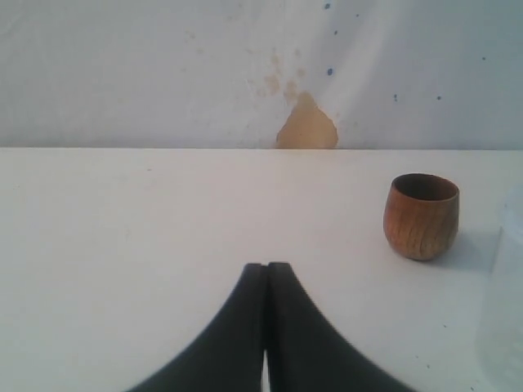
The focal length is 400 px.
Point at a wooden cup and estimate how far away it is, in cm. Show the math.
Position in the image: (422, 216)
Opposite edges: (418, 260), (424, 174)
Span in the image = sqrt((424 - 418)^2 + (260 - 174)^2) = 86 px
Physical span: about 8.2 cm
Distance = focal length * physical span / span in the image = 400 * 8.2 / 86 = 38.1 cm
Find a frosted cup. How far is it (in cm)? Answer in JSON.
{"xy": [502, 310], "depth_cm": 24.5}
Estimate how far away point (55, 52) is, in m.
0.631
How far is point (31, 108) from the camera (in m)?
0.682
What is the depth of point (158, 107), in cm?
66.3
